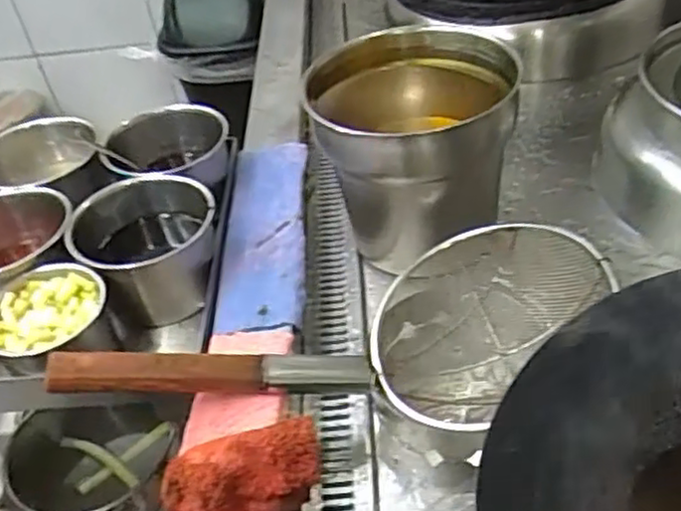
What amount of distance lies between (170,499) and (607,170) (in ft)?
2.243

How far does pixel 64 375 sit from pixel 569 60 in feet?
3.160

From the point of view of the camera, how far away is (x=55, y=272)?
2.439ft

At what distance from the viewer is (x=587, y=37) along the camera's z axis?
1.190m

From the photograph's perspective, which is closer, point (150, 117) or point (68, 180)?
point (68, 180)

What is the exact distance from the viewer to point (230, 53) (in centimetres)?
209.9

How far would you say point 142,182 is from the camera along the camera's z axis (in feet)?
2.707

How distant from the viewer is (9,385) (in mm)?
696

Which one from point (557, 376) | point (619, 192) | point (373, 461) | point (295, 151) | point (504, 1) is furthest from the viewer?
point (504, 1)

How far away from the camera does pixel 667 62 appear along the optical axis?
36.85 inches

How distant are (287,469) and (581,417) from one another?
0.734 feet

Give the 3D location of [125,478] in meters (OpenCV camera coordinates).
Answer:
(-0.328, 0.341, 1.074)

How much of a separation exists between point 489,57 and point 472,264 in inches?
10.66

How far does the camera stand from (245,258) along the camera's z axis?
81.3 cm

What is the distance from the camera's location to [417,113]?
959mm

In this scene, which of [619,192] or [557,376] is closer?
[557,376]

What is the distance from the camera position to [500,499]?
40.3 centimetres

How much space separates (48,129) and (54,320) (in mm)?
355

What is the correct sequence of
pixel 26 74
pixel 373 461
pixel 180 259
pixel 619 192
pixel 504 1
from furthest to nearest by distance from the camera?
pixel 26 74 > pixel 504 1 > pixel 619 192 > pixel 180 259 > pixel 373 461

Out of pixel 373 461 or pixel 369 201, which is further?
pixel 369 201

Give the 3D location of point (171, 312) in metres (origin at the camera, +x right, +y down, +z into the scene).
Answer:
(-0.188, 0.064, 0.786)

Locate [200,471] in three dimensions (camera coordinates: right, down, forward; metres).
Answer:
(-0.106, 0.164, 0.531)

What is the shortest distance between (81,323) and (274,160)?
0.382 metres
